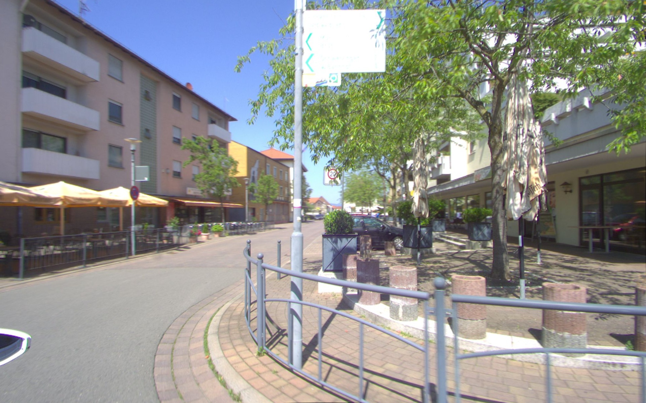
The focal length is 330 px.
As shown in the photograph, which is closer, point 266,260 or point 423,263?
point 423,263

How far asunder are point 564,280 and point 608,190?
28.3 feet

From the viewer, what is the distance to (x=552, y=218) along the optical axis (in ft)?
43.3

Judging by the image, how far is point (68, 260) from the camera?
11606mm

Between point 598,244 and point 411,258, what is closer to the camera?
point 411,258

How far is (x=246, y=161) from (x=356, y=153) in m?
38.5

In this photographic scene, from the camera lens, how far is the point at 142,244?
14917 mm

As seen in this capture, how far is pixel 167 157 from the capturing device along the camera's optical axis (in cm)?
2703

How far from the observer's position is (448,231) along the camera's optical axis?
2162 cm

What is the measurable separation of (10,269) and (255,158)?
37.3m

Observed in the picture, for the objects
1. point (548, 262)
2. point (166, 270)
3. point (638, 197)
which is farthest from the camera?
point (638, 197)

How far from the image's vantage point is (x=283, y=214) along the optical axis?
58.2 meters

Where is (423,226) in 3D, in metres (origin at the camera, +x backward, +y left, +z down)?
(-10.09, -3.04, 0.57)

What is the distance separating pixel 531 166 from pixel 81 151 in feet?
76.4

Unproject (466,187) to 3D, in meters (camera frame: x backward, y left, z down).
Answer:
(-19.46, -8.45, -1.16)

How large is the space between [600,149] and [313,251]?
1023cm

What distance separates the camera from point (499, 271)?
661 cm

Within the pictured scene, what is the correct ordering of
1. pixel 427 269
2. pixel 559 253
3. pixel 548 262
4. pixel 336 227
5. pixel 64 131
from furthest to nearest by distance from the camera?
pixel 64 131
pixel 559 253
pixel 548 262
pixel 427 269
pixel 336 227

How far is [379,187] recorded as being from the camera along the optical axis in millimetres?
46193

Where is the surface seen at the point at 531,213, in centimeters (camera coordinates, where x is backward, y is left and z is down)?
(-487, -307, 8)

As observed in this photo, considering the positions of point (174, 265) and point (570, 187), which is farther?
point (570, 187)

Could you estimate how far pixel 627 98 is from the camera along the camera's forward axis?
4732 mm

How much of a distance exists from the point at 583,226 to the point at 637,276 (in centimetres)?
595
